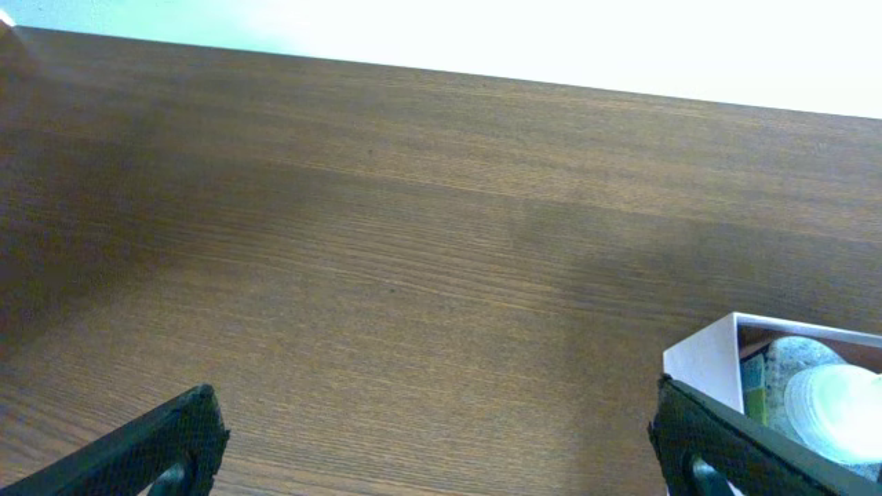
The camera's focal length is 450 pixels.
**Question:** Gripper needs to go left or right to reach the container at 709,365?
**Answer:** Right for the container at 709,365.

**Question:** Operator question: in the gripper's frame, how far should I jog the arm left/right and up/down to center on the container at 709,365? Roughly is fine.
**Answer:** The gripper should go 16 centimetres to the right and 11 centimetres down.

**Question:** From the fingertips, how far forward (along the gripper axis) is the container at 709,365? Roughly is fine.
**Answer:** It's 14 centimetres.

